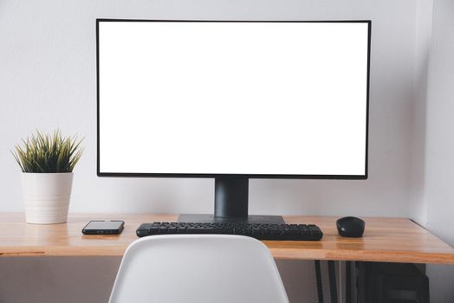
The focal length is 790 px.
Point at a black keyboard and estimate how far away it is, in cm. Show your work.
Position in the image: (235, 230)
Opposite edges: (138, 228), (321, 232)
Size in the image = √((321 − 138)² + (232 − 228)²) = 183 px
Real size ≈ 43.0 cm
Distance from the camera = focal length × real size ÷ size in the image = 790 × 43.0 ÷ 183 = 185.6 cm
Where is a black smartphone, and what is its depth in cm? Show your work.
Position in the image: (103, 228)
Opposite edges: (82, 228), (124, 224)
Size in the image = √((124 − 82)² + (228 − 224)²) = 42 px
Real size ≈ 10.2 cm
Distance from the camera = focal length × real size ÷ size in the image = 790 × 10.2 ÷ 42 = 191.9 cm
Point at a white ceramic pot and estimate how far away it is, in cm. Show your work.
Position in the image: (46, 196)
Opposite edges: (42, 223), (50, 173)
Size in the image = √((50 − 42)² + (223 − 173)²) = 51 px
Real size ≈ 13.1 cm
Distance from the camera = focal length × real size ÷ size in the image = 790 × 13.1 ÷ 51 = 202.9 cm
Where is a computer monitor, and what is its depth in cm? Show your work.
Position in the image: (234, 102)
Opposite edges: (99, 102), (366, 105)
Size in the image = √((366 − 99)² + (105 − 102)²) = 267 px
Real size ≈ 68.6 cm
Distance from the camera = focal length × real size ÷ size in the image = 790 × 68.6 ÷ 267 = 203.0 cm
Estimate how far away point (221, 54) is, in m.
2.029
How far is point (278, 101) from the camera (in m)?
2.031
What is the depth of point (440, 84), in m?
2.099
